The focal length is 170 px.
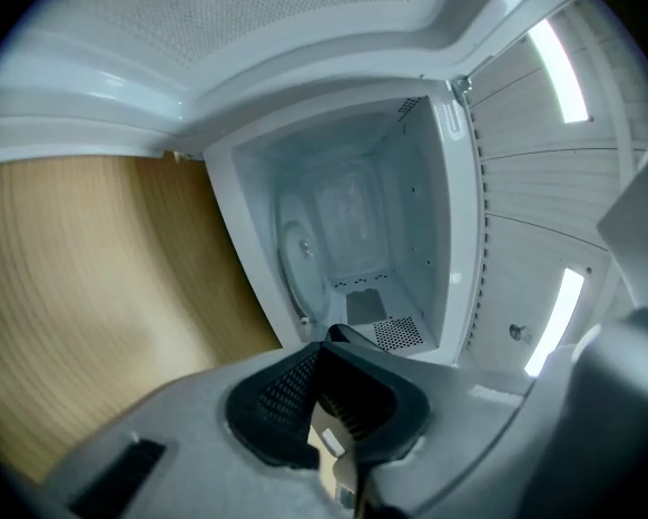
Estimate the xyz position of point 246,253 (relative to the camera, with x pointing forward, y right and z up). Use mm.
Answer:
(151, -74, 6)

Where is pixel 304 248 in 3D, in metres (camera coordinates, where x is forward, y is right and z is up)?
(0.281, -0.033, 0.018)

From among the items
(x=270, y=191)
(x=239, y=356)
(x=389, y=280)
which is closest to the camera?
(x=239, y=356)

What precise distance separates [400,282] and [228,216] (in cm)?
34.6

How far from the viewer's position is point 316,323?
253 millimetres

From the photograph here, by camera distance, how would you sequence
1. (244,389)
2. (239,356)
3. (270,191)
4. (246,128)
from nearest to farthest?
1. (244,389)
2. (246,128)
3. (239,356)
4. (270,191)

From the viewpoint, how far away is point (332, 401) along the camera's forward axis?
0.292 feet

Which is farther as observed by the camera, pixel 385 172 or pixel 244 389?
pixel 385 172

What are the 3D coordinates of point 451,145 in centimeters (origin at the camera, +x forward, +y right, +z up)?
(10.8, 10.9, 9.6)

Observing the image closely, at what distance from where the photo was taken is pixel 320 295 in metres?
0.301

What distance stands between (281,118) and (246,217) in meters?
0.087

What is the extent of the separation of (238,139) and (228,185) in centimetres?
4.0

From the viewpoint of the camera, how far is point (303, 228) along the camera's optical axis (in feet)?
1.004

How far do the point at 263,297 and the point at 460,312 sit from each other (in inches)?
8.93

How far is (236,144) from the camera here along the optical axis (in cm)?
11.4

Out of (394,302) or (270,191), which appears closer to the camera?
(270,191)

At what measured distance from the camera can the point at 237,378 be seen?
6.0 cm

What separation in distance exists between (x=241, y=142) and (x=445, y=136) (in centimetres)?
17.1

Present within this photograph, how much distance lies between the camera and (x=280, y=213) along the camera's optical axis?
0.719 feet

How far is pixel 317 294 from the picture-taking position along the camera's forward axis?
292mm

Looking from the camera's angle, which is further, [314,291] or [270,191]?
[314,291]

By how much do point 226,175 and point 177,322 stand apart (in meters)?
0.125

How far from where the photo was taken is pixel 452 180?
0.120 metres
